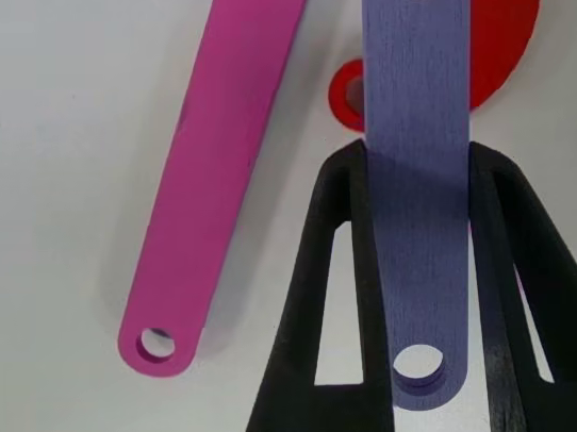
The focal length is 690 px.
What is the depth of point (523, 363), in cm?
8.1
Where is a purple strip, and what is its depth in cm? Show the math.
Position in the image: (417, 82)
Edges: (366, 161), (468, 161)
Size in pixels = 468 - 366 = 102 px
True size ≈ 1.8 cm
Distance from the camera = focal length * true size / size in pixels = 690 * 1.8 / 102 = 12.2 cm
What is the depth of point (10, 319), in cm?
18.1
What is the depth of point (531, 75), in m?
0.169
